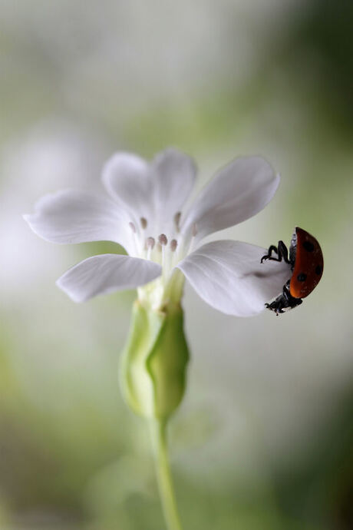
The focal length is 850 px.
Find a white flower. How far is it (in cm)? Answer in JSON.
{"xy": [167, 232], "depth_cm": 8.7}
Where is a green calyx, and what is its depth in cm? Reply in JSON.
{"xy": [154, 361], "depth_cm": 8.0}
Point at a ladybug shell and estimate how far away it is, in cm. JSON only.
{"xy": [305, 264], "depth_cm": 7.5}
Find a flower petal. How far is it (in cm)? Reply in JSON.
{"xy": [235, 276], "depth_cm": 7.3}
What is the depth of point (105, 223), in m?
0.084
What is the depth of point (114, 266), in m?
0.071
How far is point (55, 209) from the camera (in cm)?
8.1
